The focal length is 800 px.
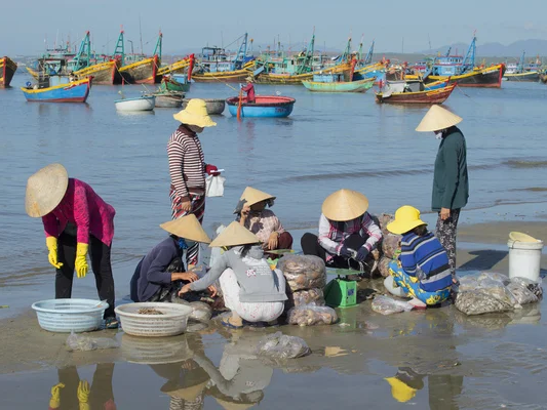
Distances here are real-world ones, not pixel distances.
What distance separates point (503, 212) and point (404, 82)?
44.0 metres

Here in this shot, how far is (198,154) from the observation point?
706 cm

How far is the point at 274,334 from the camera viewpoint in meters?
5.56

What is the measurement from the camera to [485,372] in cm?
478

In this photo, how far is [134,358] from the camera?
5.04 meters

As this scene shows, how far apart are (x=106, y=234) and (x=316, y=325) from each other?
5.42 feet

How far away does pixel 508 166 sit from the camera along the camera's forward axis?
20.8 meters

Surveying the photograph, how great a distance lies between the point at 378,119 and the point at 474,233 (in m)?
32.7

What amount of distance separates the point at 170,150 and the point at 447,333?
286cm

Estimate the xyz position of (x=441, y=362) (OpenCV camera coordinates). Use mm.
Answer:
(1043, 976, 4972)

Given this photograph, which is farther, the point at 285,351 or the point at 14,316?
the point at 14,316

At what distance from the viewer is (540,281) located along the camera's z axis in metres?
6.99

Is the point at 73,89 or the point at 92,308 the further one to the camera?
the point at 73,89

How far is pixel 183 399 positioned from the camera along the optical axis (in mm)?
4375

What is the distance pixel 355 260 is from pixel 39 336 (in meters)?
2.88

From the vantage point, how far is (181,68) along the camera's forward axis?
73.3 metres

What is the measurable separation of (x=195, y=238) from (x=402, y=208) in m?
1.65

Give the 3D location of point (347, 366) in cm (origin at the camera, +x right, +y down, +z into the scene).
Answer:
(45, 99, 489)

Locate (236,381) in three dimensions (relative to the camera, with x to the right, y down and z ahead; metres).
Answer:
(-0.21, 1.02, 4.64)

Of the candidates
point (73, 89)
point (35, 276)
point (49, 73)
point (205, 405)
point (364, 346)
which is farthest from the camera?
point (49, 73)

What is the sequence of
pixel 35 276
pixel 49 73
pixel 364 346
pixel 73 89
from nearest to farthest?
pixel 364 346 → pixel 35 276 → pixel 73 89 → pixel 49 73

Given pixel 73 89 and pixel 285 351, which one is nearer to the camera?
pixel 285 351

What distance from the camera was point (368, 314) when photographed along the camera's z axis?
6246mm
